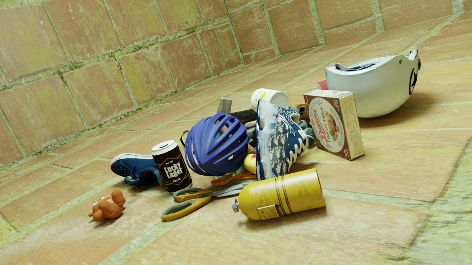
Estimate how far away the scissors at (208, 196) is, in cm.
79.2
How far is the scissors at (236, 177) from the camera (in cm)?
84.6
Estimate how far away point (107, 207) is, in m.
0.847
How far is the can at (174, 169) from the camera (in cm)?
88.3
